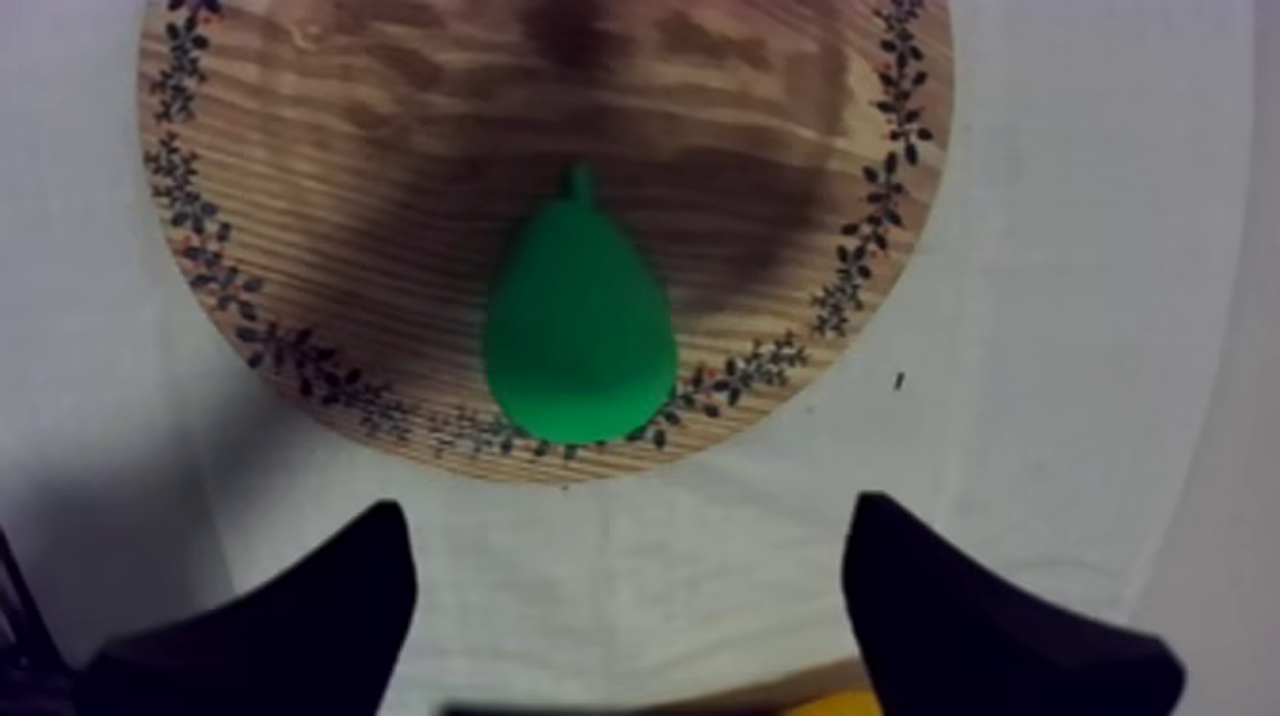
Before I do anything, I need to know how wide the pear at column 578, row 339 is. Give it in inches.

Around 2.3 inches, I'd say.

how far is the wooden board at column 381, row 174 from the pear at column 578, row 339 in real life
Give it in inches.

roughly 3.7 inches

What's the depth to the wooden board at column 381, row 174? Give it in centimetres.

23.6 centimetres from the camera.

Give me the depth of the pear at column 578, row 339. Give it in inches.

It's about 8.4 inches away.

